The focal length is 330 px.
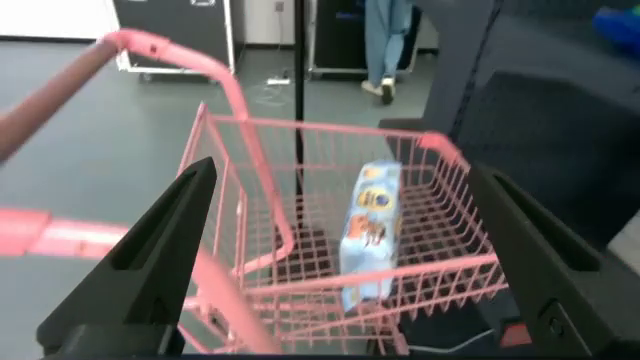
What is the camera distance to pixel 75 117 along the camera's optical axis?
6.044ft

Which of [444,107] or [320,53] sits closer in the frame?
[444,107]

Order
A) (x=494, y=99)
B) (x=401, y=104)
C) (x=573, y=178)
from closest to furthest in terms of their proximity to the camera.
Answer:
(x=494, y=99)
(x=573, y=178)
(x=401, y=104)

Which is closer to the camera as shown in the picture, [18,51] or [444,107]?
[444,107]

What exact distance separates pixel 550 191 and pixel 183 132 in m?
1.705

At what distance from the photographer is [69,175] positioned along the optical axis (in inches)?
59.36

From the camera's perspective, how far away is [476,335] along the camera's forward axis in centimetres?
89.0

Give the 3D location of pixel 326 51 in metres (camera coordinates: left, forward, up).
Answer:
(-0.052, 2.262, 0.931)

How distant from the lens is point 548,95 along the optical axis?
0.634m

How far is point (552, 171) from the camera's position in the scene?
0.779 m

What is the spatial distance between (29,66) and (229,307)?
3.006 m

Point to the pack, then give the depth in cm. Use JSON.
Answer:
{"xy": [368, 235], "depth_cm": 45.2}

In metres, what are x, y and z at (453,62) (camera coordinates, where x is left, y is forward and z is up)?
(-0.257, 0.627, 0.238)

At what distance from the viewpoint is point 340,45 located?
2246 millimetres

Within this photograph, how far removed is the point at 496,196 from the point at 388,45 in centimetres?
219.3

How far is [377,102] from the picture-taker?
222.8cm

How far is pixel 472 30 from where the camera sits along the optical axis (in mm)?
571

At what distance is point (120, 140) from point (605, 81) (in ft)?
6.351

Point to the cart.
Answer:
[300, 125]
